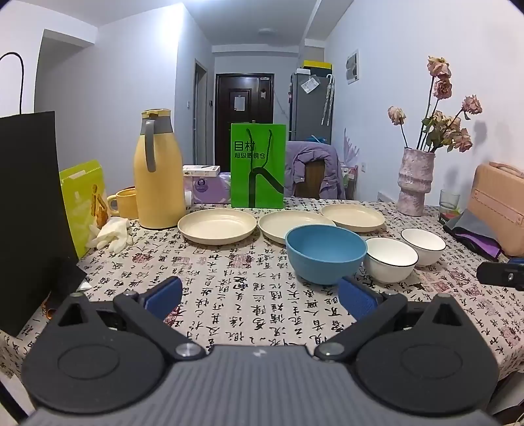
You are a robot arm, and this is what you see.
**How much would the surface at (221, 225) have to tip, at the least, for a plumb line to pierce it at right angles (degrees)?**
2

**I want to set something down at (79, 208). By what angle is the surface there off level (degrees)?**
87

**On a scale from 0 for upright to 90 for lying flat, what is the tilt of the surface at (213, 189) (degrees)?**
4

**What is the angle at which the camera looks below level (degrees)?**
20

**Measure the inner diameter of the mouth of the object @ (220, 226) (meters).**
0.19

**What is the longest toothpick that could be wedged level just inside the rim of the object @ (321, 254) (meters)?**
0.15

